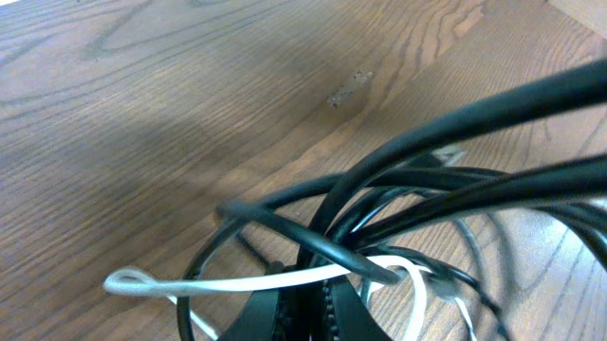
farther object (the spot at <285, 67> | the spot at <188, 205>): the spot at <285, 67>
lens-to-spot at <467, 156> distance: 34.9 centimetres
range to the spot at <53, 282>: 21.0 centimetres
